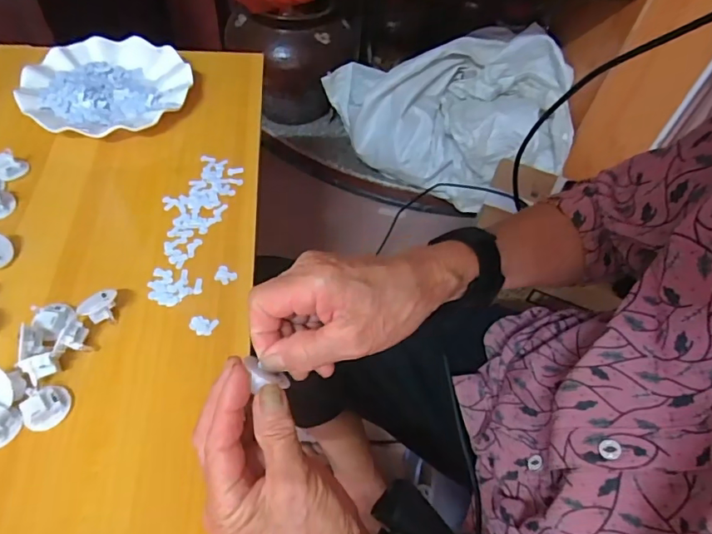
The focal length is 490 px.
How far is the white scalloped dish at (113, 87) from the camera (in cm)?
57.5
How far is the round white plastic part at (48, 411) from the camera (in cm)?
35.9
